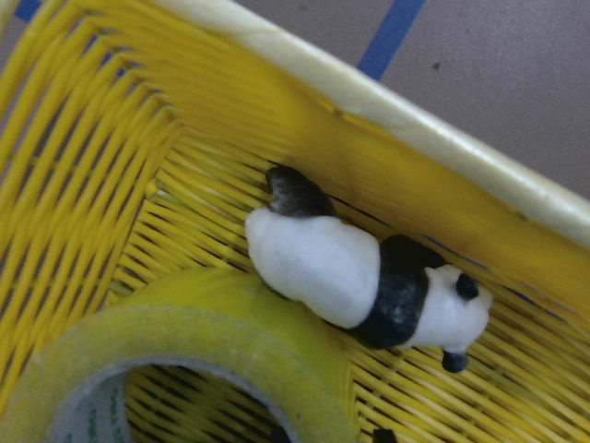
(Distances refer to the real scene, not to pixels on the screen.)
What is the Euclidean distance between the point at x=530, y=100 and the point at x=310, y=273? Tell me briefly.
Straight line: 11.0 cm.
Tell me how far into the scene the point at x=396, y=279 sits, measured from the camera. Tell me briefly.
Approximately 12.2 cm.
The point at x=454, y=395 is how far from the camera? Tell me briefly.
Depth: 16.7 cm.
